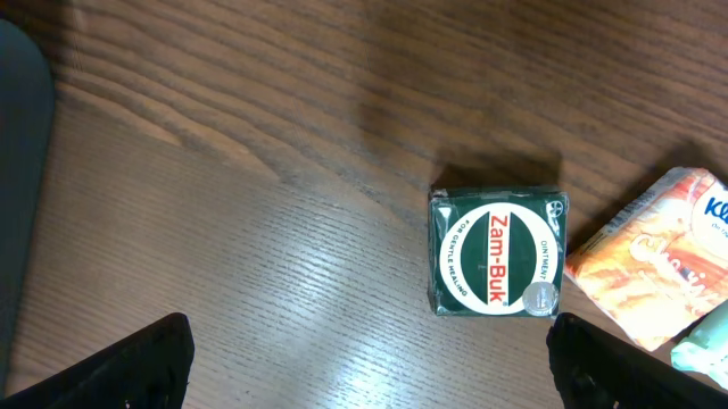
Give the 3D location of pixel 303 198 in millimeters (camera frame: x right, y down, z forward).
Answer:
(-36, -4, 207)

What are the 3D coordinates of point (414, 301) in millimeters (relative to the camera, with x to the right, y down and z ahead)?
(27, 55, 211)

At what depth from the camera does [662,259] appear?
0.540 feet

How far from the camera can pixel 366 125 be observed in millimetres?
195

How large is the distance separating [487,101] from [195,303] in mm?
206

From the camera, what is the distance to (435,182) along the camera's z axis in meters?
0.197

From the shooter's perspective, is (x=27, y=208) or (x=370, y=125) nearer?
(x=370, y=125)

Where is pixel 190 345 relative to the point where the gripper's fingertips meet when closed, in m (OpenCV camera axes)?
(-0.047, 0.004, 0.004)

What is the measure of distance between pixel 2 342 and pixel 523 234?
1.080 feet

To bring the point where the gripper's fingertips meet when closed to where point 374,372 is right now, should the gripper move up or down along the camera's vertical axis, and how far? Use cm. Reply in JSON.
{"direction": "down", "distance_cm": 6.7}

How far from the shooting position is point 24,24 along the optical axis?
0.206 metres

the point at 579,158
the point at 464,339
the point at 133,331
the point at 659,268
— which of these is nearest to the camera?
the point at 659,268

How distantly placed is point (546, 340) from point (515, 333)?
0.018 metres

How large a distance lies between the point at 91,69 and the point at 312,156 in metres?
0.135

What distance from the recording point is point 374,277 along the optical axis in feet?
0.692

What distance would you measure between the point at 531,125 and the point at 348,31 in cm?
10.5

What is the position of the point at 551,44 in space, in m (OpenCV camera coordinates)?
(0.090, -0.078, 0.179)

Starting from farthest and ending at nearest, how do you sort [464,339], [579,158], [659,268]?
[464,339] > [579,158] > [659,268]

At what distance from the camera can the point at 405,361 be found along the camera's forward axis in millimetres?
219

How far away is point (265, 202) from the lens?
0.688ft

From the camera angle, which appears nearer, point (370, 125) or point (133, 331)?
point (370, 125)

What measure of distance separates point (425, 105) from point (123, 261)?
0.205 meters

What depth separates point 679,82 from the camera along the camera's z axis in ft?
0.576

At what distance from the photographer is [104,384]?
69 mm

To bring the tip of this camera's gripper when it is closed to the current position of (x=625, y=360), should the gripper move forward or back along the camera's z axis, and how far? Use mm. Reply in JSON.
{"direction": "back", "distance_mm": 27}

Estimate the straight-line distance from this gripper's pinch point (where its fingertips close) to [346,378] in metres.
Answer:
0.149
